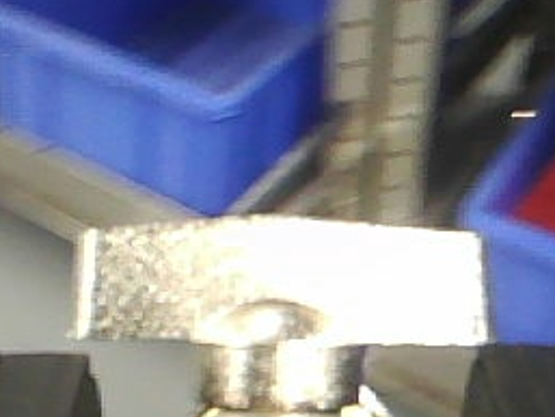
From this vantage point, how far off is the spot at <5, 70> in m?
approx. 1.24 m
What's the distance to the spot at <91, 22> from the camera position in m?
approx. 1.39 m
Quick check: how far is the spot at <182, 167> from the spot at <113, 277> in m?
approx. 1.04 m
